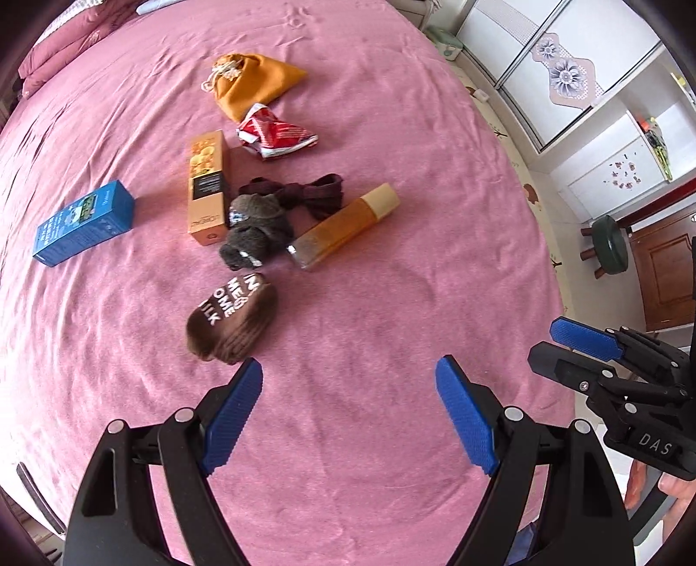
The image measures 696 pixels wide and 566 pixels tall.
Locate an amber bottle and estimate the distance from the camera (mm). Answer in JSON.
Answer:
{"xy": [344, 224], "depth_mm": 237}

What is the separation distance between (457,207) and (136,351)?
0.395 meters

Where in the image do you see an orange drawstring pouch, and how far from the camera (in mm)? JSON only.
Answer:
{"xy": [252, 83], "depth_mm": 259}

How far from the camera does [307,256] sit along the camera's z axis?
22.5cm

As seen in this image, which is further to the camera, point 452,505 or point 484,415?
point 452,505

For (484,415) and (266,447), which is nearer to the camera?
(484,415)

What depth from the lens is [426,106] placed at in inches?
13.14

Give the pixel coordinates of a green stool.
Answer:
(609, 250)

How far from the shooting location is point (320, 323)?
238 millimetres

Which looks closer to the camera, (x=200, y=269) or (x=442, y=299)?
(x=200, y=269)

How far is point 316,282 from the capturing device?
24.7 cm

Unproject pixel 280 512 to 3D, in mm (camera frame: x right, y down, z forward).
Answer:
(-68, 219, 191)

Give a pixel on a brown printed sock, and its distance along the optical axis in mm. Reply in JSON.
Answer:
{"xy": [233, 320], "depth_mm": 214}

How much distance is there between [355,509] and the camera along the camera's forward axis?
0.202 meters

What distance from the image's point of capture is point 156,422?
190mm

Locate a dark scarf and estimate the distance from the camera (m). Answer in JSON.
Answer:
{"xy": [305, 194], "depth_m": 0.245}

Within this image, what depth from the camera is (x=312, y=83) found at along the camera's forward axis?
302 millimetres

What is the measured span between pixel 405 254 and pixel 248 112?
0.249m

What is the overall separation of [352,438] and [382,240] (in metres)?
0.195

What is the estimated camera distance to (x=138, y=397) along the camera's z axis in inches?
7.51

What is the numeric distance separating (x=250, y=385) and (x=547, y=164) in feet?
5.497

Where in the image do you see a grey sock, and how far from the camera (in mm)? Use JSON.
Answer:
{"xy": [255, 231], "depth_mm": 209}

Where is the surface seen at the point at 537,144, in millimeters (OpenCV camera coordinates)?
(1009, -788, 1008)
